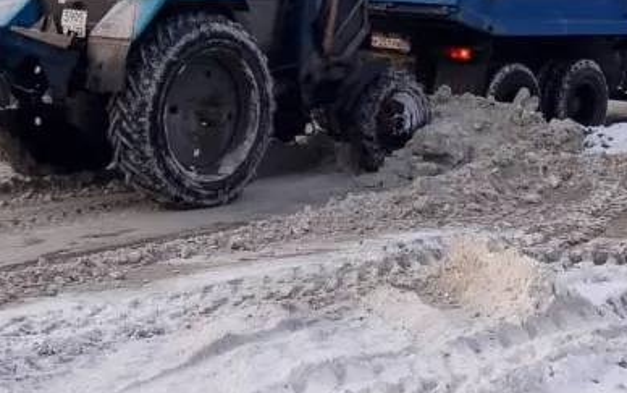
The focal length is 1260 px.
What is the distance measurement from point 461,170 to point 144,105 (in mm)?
2645

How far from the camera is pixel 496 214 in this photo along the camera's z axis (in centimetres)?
818

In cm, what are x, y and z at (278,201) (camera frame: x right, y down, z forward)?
(-23, 3, 855)

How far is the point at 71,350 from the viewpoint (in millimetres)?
5106

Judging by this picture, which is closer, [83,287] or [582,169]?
[83,287]

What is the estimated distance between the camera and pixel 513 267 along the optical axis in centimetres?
600

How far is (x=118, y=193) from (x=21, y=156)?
800 millimetres

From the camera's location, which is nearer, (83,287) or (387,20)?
(83,287)

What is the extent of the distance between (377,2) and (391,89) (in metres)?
2.74

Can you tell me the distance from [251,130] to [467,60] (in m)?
4.11

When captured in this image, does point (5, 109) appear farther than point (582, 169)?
No

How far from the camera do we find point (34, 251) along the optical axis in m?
7.01

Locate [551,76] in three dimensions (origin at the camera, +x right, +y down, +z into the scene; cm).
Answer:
(243, -122, 1273)

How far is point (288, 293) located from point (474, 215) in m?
2.47

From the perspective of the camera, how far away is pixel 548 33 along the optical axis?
1225cm

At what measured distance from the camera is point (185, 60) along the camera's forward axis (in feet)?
25.8

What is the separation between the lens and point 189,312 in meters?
5.63

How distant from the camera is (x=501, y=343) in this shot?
527cm

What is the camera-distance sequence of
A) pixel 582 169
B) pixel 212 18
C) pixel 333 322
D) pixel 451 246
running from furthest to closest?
pixel 582 169 → pixel 212 18 → pixel 451 246 → pixel 333 322

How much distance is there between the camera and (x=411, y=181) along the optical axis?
912 centimetres

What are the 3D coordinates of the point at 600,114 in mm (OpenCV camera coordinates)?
(3042, -873, 13260)

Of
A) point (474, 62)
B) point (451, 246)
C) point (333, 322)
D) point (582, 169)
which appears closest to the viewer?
point (333, 322)

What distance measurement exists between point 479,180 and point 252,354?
4.24m
